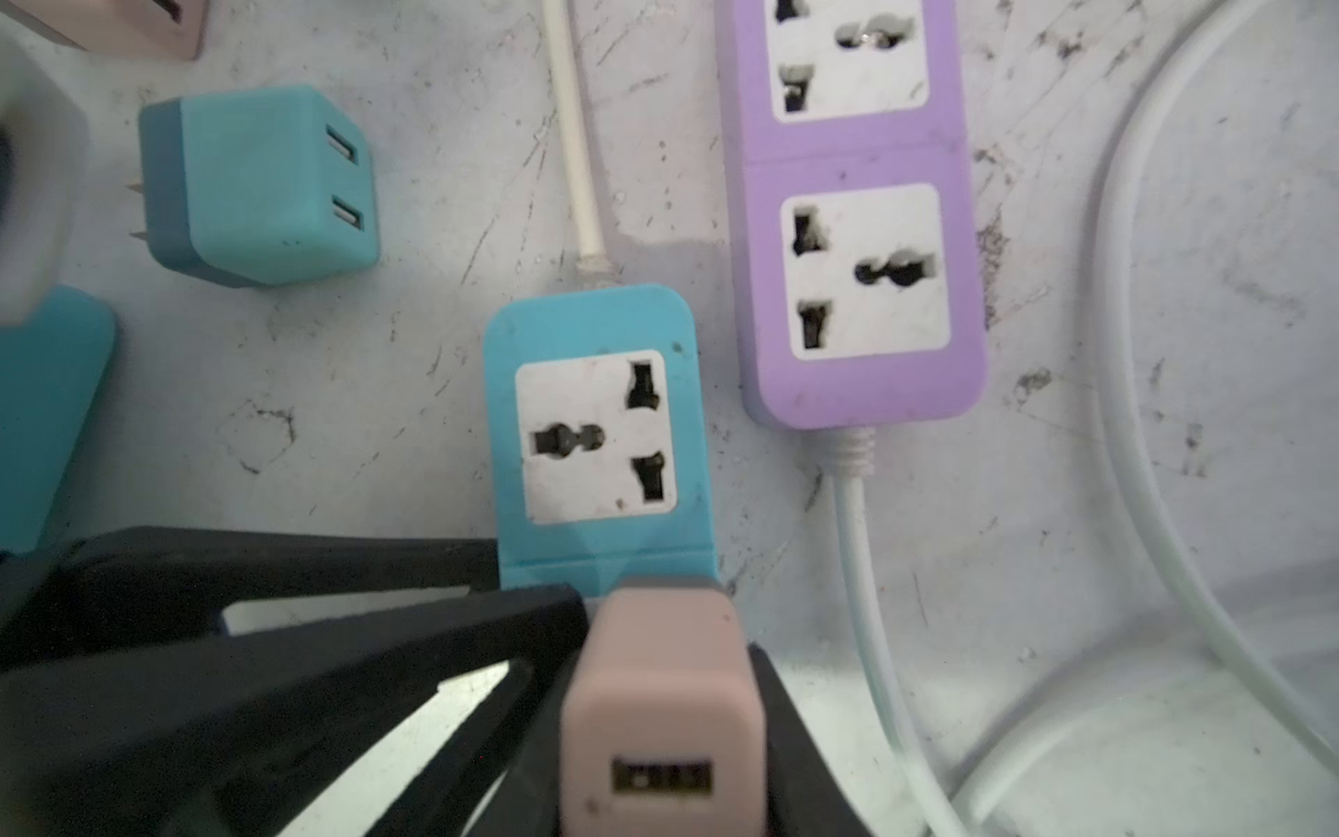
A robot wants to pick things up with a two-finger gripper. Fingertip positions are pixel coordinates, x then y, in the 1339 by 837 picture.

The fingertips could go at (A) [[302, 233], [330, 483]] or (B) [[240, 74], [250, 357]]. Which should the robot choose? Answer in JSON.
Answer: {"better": "B", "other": "finger_hits_object"}

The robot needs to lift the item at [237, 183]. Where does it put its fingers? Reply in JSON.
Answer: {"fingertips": [[262, 70], [274, 356]]}

